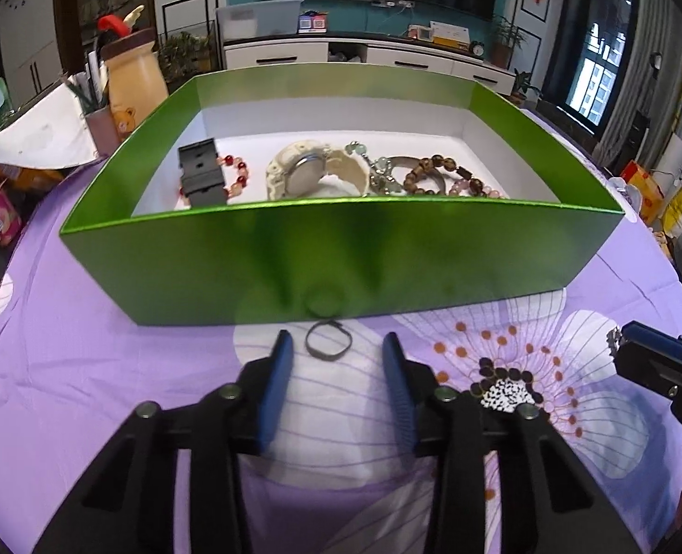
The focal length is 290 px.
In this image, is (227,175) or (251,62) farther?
(251,62)

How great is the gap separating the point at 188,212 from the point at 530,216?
0.398ft

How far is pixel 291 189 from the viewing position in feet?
0.577

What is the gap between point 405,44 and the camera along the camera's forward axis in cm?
129.0

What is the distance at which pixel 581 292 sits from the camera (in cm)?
15.8

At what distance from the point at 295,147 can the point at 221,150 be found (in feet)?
0.390

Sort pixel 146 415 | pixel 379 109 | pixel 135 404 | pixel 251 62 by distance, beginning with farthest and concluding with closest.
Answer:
1. pixel 251 62
2. pixel 379 109
3. pixel 135 404
4. pixel 146 415

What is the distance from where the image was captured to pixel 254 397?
0.078m

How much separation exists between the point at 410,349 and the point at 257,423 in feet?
0.281

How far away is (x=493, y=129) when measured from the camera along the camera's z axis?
21.3 cm

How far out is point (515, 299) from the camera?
0.499 feet

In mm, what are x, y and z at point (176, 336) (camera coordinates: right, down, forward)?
(-84, 31, 127)

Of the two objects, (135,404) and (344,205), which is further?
(135,404)

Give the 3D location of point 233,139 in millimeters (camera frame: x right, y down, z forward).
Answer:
(-105, -134, 242)

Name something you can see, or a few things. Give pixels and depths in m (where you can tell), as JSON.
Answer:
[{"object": "green box", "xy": [337, 260], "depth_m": 0.101}, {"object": "white paper", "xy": [39, 134]}, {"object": "bracelets", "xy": [435, 176]}, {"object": "tan jar", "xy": [135, 88], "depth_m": 0.186}, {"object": "purple flowered cloth", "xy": [104, 343], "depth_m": 0.117}, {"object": "dark ring", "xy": [329, 340]}]

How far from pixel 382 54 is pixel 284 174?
69.77 inches

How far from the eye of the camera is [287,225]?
0.085 metres

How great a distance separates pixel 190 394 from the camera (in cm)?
11.1
